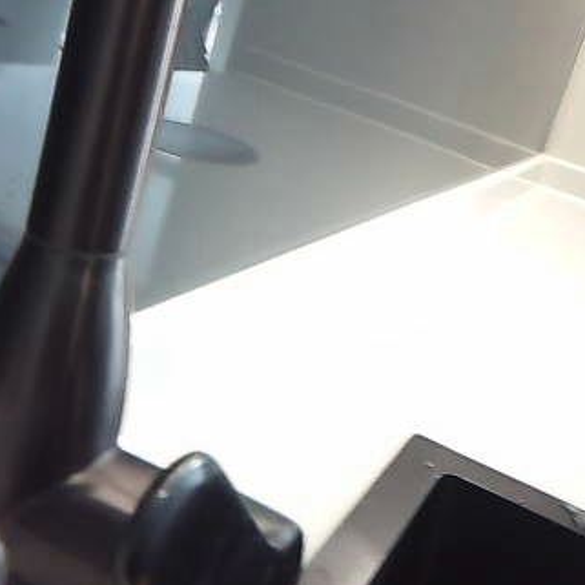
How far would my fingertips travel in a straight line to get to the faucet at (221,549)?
about 8.9cm
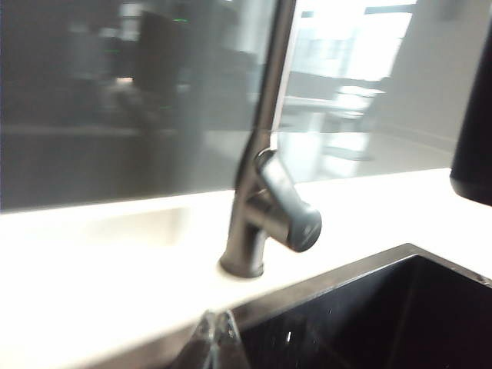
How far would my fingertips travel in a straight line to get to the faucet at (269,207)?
about 20.2cm
